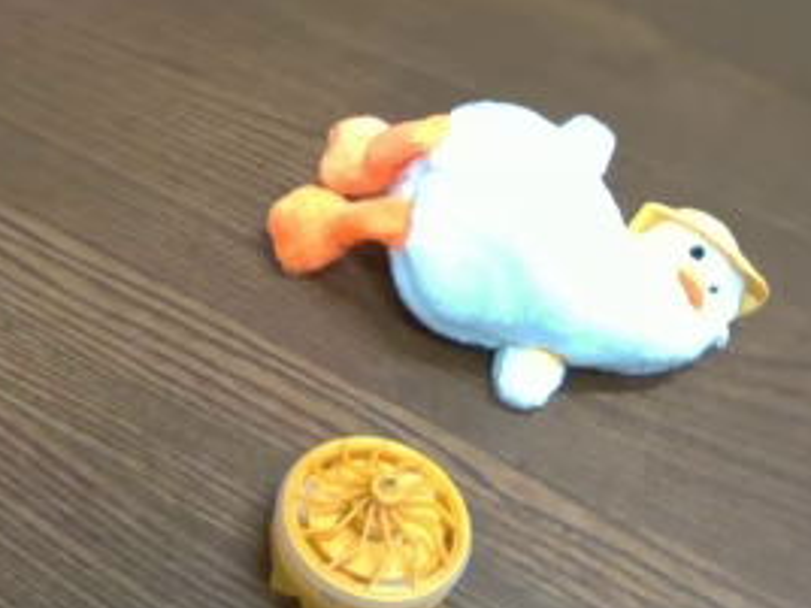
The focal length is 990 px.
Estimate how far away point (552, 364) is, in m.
0.326
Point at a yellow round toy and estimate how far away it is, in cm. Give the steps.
Location: (370, 515)
Edge pixels: (273, 518), (464, 565)
Span in pixels = sqrt((464 - 273)^2 + (565 - 518)^2) = 197 px
Physical span ≈ 5.0 cm
Depth = focal length * physical span / span in pixels = 990 * 5.0 / 197 = 25.1 cm
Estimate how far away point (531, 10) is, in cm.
56.3
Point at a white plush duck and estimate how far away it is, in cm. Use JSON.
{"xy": [546, 282], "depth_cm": 30.9}
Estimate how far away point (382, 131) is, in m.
0.353
